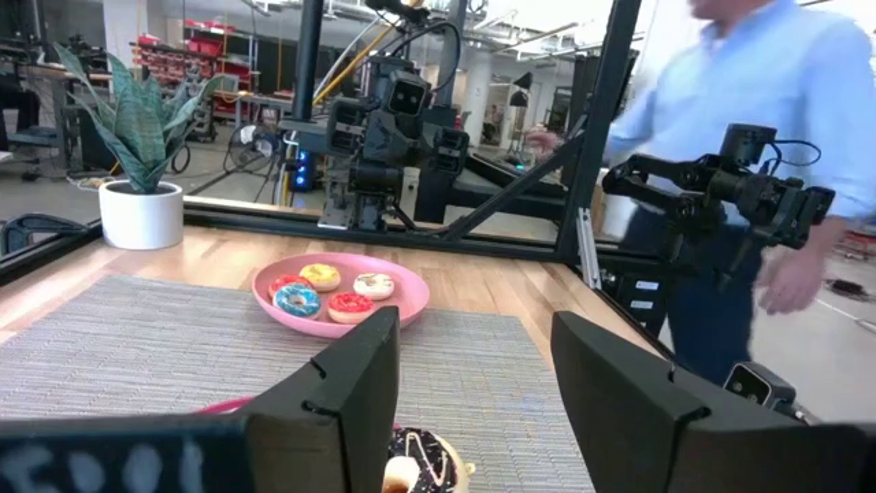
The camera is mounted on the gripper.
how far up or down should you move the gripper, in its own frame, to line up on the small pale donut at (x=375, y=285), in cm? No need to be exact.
down: 17 cm
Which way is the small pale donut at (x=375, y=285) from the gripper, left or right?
left
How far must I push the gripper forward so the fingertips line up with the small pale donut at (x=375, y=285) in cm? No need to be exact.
40 cm
